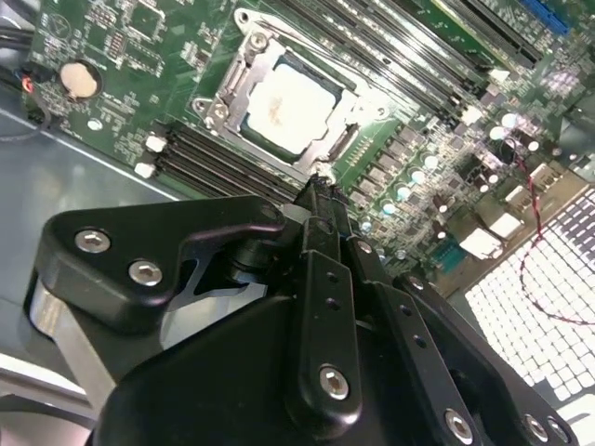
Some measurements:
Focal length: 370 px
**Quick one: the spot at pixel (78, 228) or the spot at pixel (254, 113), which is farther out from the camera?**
The spot at pixel (254, 113)

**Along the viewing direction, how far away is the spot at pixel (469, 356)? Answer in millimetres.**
96 millimeters

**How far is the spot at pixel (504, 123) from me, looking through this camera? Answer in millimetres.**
216 millimeters

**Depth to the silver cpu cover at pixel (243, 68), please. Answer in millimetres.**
205 millimeters

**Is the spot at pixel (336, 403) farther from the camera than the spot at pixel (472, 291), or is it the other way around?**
The spot at pixel (472, 291)

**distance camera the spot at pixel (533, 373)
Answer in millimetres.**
188 millimeters

